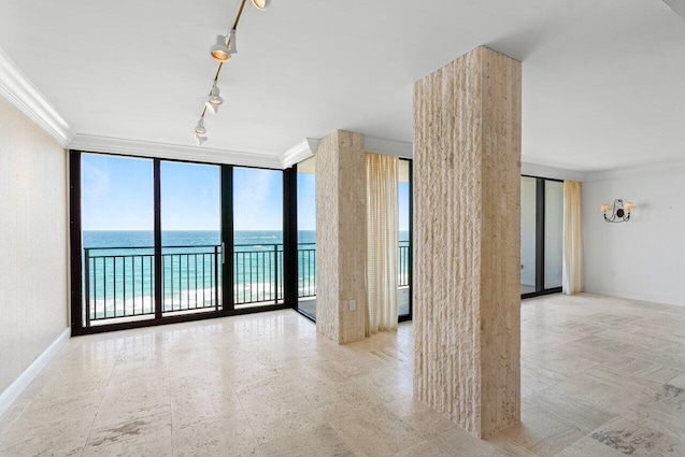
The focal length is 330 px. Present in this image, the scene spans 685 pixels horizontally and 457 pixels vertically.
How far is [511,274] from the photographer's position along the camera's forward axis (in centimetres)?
219

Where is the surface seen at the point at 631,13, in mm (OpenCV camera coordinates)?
(1512, -1124, 1717)

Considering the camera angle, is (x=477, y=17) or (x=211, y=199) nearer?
(x=477, y=17)

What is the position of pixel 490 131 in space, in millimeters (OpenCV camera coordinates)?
(938, -612, 2078)

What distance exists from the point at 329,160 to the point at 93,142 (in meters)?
2.94

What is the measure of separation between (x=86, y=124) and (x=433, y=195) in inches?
149

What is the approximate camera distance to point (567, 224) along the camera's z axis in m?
6.80

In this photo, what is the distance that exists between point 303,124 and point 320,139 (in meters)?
0.60

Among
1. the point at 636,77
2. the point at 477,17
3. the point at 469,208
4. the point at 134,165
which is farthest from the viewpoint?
the point at 134,165

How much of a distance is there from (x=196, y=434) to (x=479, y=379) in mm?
1858

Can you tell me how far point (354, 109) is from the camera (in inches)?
124

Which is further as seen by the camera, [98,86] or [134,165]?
[134,165]

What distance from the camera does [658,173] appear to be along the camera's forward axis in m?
5.93

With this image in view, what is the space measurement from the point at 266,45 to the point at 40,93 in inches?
84.7

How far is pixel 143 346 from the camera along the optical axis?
3.79m

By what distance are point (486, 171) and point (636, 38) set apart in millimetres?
1148

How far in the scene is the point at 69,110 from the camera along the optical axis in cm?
317

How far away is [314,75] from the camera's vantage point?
2453 mm

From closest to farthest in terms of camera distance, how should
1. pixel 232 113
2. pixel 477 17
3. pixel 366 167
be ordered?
pixel 477 17 < pixel 232 113 < pixel 366 167

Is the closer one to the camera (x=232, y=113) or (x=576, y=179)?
(x=232, y=113)

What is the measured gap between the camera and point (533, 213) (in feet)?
23.2

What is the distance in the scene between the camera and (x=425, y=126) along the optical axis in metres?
2.46

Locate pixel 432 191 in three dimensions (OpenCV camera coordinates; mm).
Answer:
(659, -267, 2399)
